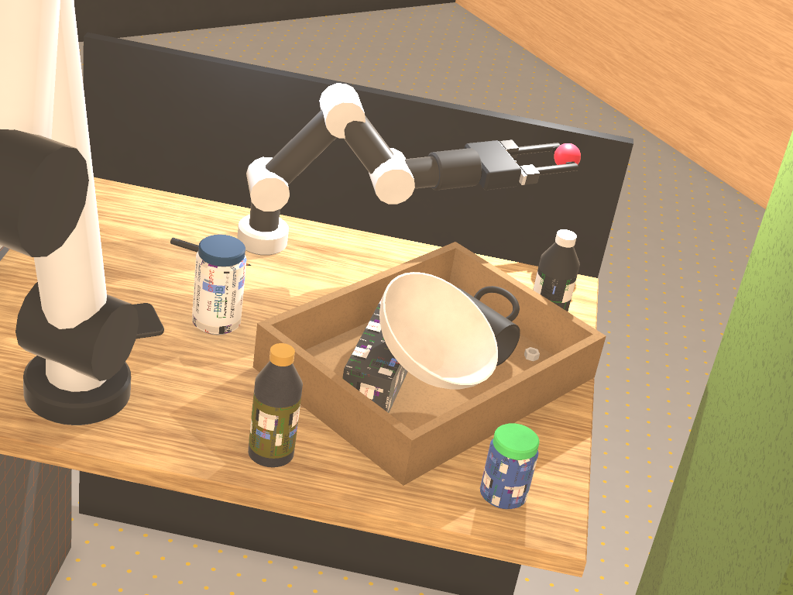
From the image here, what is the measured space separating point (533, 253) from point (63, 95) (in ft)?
3.52

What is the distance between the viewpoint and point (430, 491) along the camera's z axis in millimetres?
1668

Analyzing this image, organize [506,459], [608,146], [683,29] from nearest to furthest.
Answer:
[506,459]
[608,146]
[683,29]

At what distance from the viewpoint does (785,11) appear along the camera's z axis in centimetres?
417.3

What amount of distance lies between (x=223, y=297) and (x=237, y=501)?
0.33 metres

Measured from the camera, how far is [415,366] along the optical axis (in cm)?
170.3

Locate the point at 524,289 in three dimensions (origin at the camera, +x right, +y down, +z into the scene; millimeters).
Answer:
(191, -12, 1960)

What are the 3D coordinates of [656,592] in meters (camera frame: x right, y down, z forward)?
(0.460, 0.521, 2.326)

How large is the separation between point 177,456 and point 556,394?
1.793 ft

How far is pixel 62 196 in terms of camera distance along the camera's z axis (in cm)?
117.7

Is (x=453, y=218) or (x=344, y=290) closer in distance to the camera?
(x=344, y=290)

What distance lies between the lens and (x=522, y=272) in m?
2.14

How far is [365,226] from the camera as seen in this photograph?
230.5 centimetres

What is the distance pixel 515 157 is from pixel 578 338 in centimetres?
35.6

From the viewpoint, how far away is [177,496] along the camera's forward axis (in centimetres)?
271.4

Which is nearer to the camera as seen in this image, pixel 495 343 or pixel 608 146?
pixel 495 343

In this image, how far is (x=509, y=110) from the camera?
478.1cm
